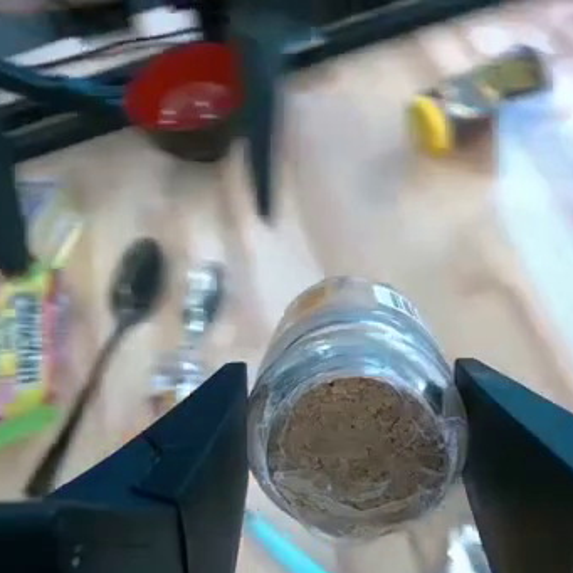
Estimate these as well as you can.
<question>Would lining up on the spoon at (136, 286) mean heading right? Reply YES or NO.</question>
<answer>NO</answer>
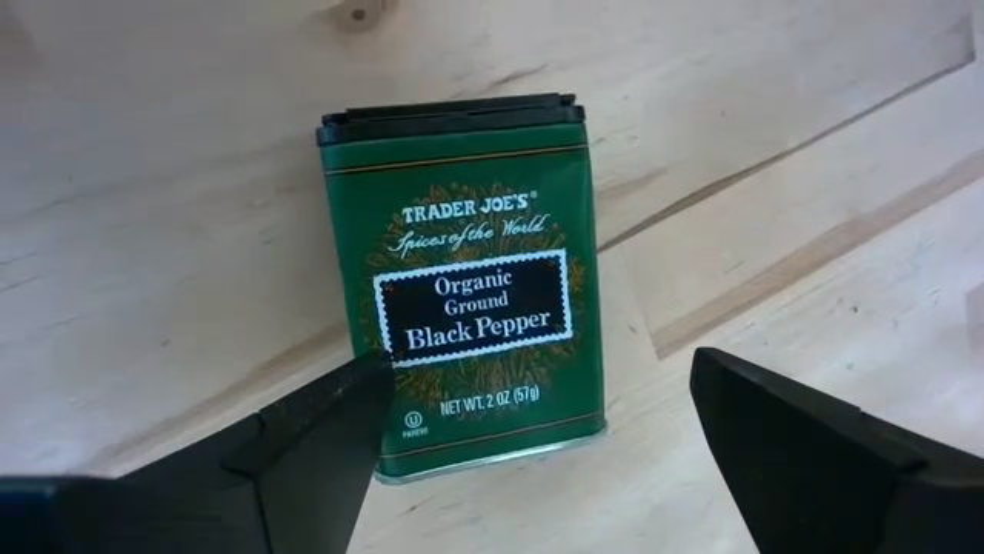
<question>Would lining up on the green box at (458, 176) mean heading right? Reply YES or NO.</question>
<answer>NO</answer>
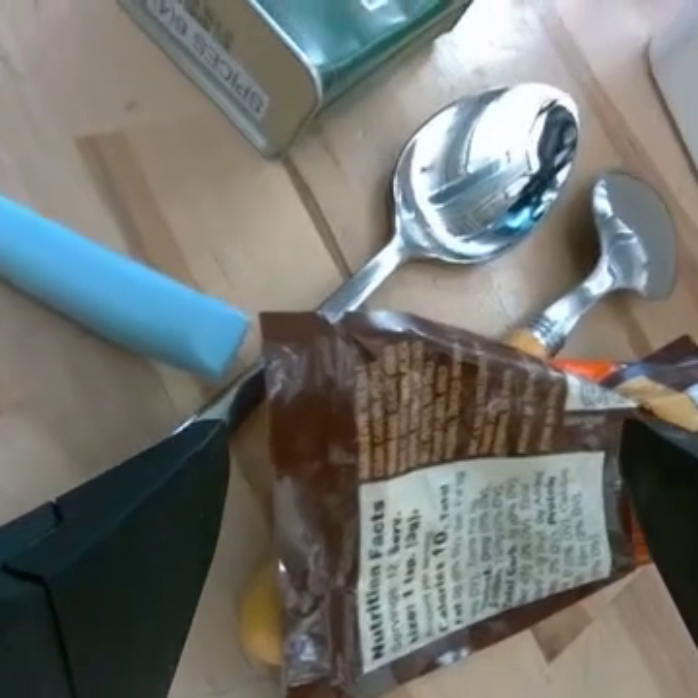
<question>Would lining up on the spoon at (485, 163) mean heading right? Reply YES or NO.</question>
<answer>YES</answer>
